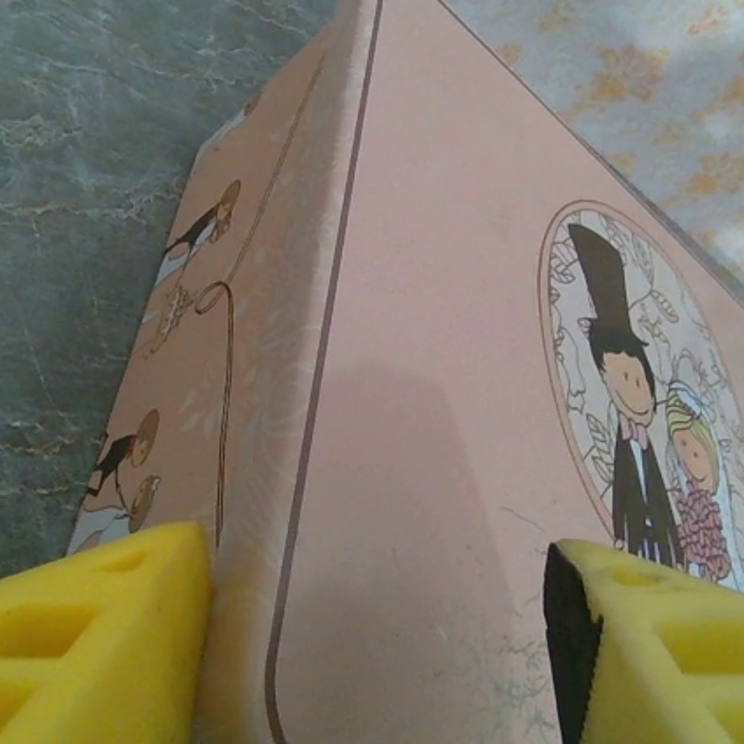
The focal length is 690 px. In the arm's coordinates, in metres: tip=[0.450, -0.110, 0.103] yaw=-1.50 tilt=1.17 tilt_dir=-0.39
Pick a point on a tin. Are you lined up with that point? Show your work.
Tin: at (453, 343)
Going straight down, the gripper lands at: (370, 582)
Gap right in the picture ≈ 0.020 m
Gap up in the picture ≈ 0.045 m
Picture right, in the arm's axes = (cos(yaw), sin(yaw)) = (cos(-1.50), sin(-1.50)) = (0.071, -0.997)
Picture up, in the arm's axes = (-sin(yaw), cos(yaw)) = (0.997, 0.071)
Move = gap right · picture right + gap up · picture up = 0.020 · (0.071, -0.997) + 0.045 · (0.997, 0.071) = (0.046, -0.017) m
Goal = tip + move = (0.450, -0.110) + (0.046, -0.017) = (0.496, -0.127) m
Length of the move = √(0.046² + (-0.017)²) = 0.049 m
Lined up (within 0.02 m)? 0.049 ≥ 0.02, so no
